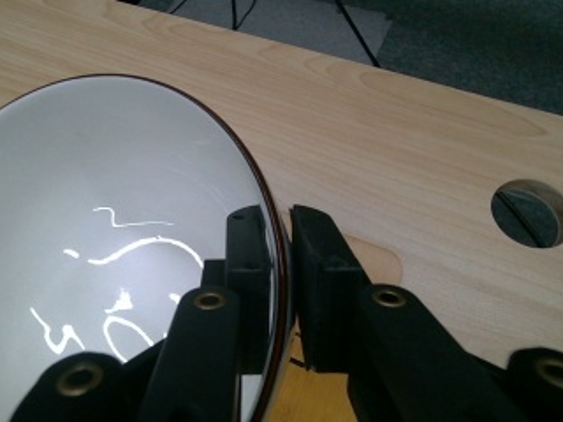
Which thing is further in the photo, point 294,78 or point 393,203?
point 294,78

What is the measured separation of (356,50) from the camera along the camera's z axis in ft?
4.09

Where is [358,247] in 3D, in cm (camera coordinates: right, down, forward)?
(5.0, 2.4, 26.0)

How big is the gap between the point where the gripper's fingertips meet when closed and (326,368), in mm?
42

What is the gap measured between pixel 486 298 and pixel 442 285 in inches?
1.03

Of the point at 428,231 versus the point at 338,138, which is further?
the point at 338,138

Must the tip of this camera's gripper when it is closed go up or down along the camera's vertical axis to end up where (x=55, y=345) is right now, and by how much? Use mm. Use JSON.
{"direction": "down", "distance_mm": 49}

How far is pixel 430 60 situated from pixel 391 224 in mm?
1118

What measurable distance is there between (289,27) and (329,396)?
1.29 m

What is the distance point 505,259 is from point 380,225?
0.260ft

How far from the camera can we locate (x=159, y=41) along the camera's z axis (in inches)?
13.54

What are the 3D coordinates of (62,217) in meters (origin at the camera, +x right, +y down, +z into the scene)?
(-0.096, 0.003, 0.158)

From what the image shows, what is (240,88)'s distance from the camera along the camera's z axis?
1.047ft

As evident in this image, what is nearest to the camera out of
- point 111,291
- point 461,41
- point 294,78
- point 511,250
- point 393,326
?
point 393,326

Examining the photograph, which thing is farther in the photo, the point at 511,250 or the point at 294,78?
the point at 294,78

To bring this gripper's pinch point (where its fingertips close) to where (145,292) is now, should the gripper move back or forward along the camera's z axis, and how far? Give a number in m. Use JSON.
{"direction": "forward", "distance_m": 0.046}

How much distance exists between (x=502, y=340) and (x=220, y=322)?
0.23 m

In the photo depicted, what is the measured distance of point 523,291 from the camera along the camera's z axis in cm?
25.1

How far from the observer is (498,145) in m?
0.29

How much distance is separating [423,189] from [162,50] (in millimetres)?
253

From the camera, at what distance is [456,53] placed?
122.0cm

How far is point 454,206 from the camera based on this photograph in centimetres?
27.4

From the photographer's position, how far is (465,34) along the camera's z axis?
1244mm

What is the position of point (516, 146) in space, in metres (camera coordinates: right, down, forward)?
(0.168, -0.046, 0.292)

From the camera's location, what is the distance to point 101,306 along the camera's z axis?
0.520 feet

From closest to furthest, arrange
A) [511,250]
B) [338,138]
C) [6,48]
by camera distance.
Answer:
[511,250] < [338,138] < [6,48]

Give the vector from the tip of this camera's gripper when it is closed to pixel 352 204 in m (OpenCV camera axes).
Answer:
(0.052, -0.013, 0.163)
